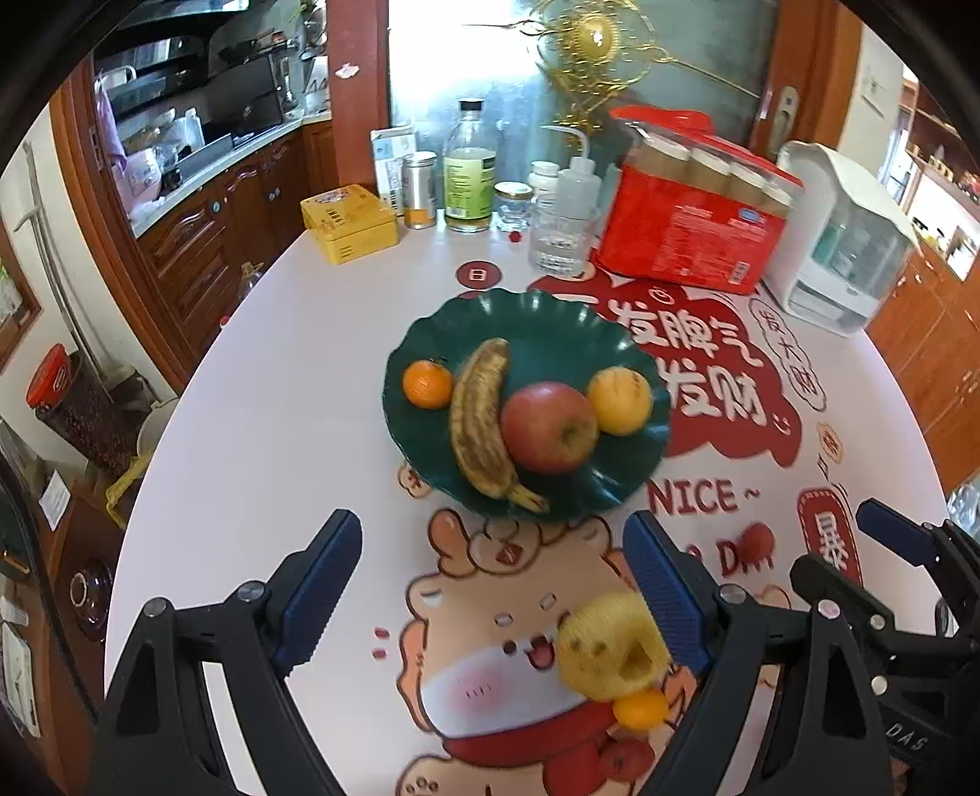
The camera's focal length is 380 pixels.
The estimated depth of the orange from the camera is 26.8cm.
Between the red apple @ (550, 427) and the squeeze bottle @ (573, 178), the distance is 38.8cm.
